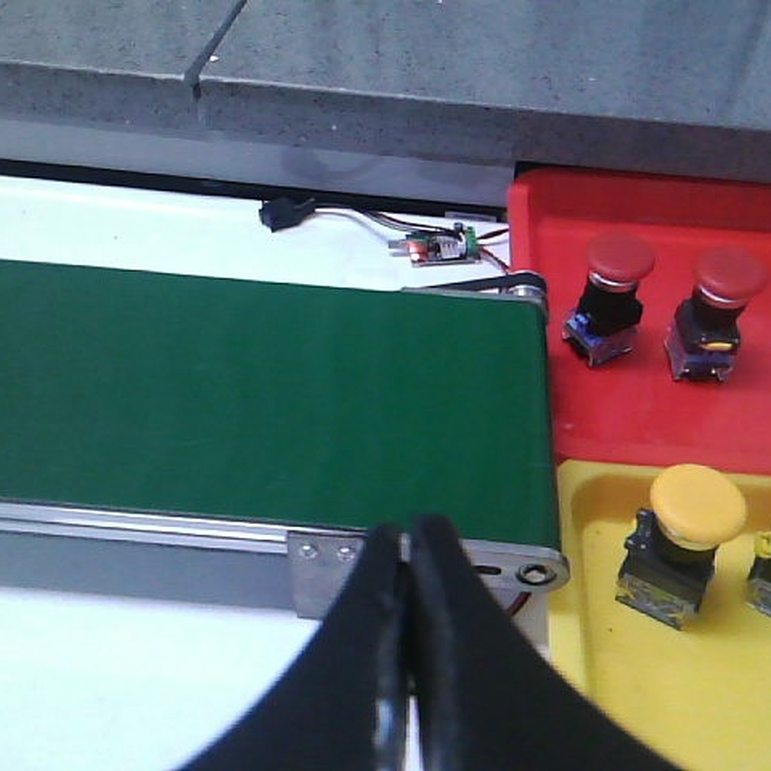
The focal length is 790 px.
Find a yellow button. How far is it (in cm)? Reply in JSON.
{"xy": [697, 505], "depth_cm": 32.3}
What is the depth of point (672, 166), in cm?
53.4
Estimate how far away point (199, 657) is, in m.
0.351
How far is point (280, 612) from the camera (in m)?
0.368
